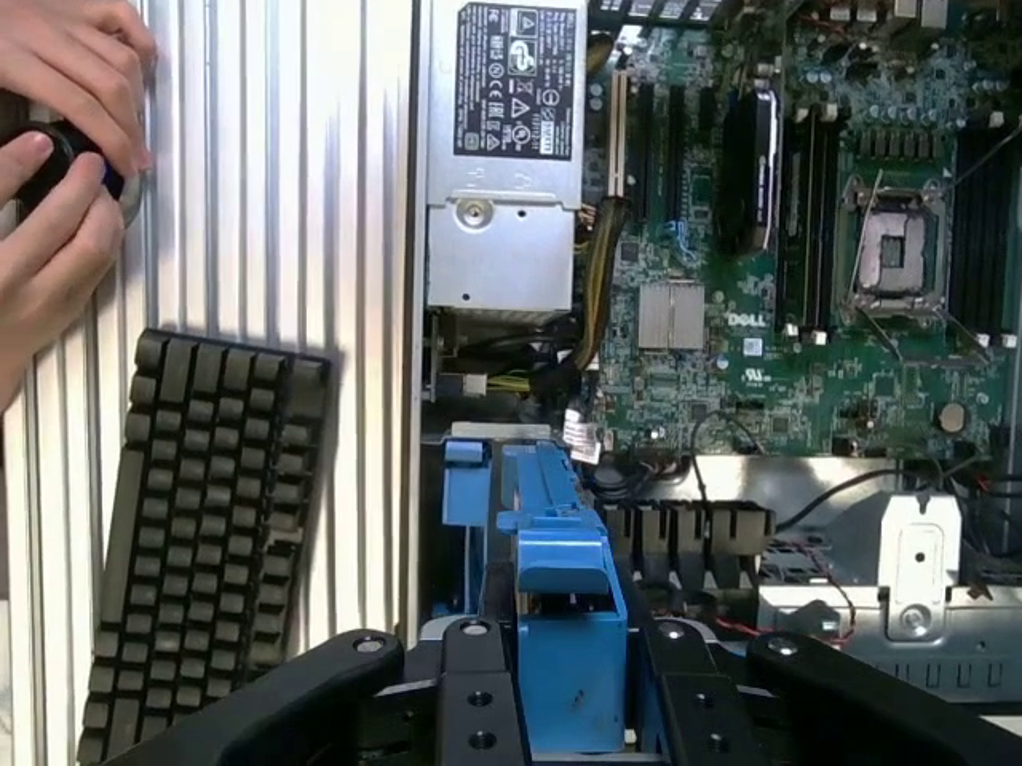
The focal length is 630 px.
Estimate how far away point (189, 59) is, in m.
0.425
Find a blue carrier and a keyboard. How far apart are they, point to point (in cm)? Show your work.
Blue carrier: at (567, 615), depth ~ 11.5 cm
Keyboard: at (198, 544), depth ~ 40.8 cm
Offset in the image plane ~ 22.2 cm
Depth offset = 40.8 - 11.5 = 29.3 cm
Total distance = sqrt(offset in the image plane**2 + depth offset**2) = sqrt(22.2**2 + 29.3**2) = 36.8 cm
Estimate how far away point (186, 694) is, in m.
0.412
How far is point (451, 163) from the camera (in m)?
0.268
